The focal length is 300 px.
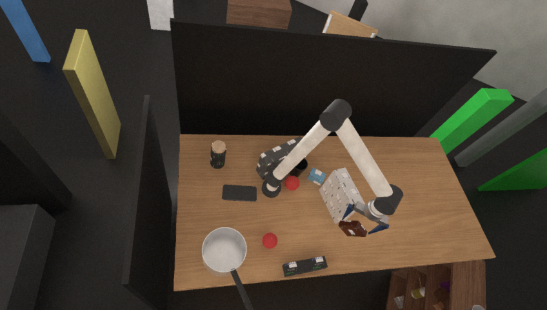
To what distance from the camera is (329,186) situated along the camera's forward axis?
1.373 meters

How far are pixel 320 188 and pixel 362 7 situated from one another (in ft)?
5.652

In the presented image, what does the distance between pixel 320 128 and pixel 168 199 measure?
1.393m

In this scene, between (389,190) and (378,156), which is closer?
(389,190)

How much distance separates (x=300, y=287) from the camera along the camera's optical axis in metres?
2.080

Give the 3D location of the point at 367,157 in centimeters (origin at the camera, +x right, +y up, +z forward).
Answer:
(28.1, -0.9, 90.3)

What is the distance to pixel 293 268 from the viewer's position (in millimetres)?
1216

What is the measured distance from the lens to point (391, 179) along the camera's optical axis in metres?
1.606

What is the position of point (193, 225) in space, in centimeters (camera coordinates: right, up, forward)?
(-33.5, -29.7, 126.8)

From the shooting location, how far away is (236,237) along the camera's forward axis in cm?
124.7

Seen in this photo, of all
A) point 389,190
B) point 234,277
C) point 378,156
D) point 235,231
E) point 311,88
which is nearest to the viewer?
point 389,190

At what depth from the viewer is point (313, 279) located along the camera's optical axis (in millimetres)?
2122

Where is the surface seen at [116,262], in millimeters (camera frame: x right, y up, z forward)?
(-1009, -690, 1936)

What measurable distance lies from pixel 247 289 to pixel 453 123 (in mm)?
1942

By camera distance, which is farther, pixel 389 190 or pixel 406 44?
pixel 406 44

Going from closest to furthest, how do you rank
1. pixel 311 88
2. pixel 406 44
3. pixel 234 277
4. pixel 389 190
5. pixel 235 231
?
1. pixel 389 190
2. pixel 234 277
3. pixel 235 231
4. pixel 406 44
5. pixel 311 88

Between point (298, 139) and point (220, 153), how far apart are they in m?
0.374

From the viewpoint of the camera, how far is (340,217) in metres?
1.339

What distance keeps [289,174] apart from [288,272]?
18.63 inches

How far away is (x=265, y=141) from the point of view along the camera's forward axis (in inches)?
61.96

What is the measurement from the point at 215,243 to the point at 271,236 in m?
0.236

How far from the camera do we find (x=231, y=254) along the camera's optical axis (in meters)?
1.233

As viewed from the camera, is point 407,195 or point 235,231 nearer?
point 235,231
